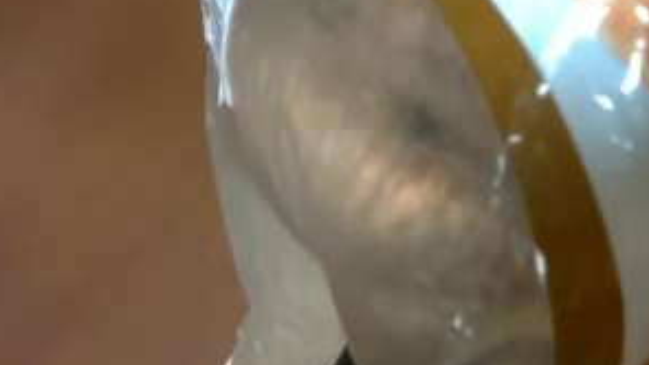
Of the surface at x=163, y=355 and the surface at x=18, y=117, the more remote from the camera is the surface at x=18, y=117.
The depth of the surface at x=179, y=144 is 529 mm.
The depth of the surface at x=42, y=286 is 520 mm.
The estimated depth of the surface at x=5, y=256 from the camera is 536 mm.
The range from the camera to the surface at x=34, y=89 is 582 mm.
